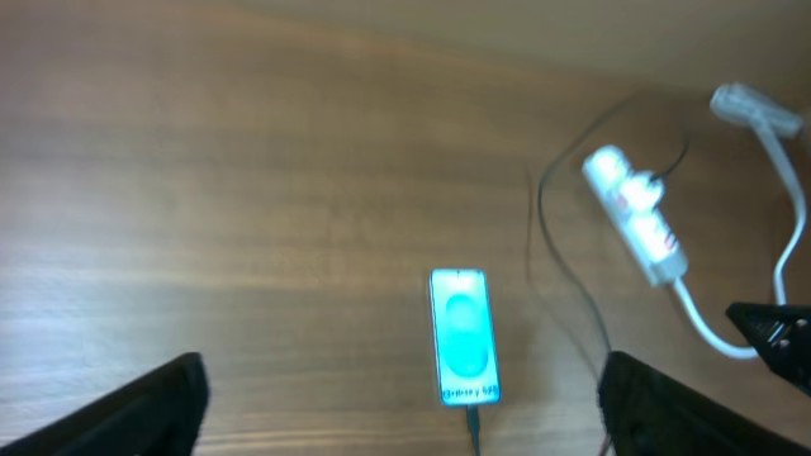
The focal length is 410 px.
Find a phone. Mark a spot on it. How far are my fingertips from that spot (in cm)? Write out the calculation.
Where the fingertips would meet: pixel (402, 374), depth ≈ 9.5 cm
Phone: pixel (458, 285), depth ≈ 48.2 cm
Ahead = object depth − fingertip depth = 48.2 − 9.5 = 38.7 cm
Right of the fingertips ≈ 6.1 cm
Down from the fingertips ≈ 3.3 cm
Straight-line distance = √(ahead² + right² + down²) = √(38.7² + 6.1² + 3.3²) = 39.3 cm
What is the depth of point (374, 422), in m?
0.404
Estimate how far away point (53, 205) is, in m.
0.396
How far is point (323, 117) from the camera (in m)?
0.521
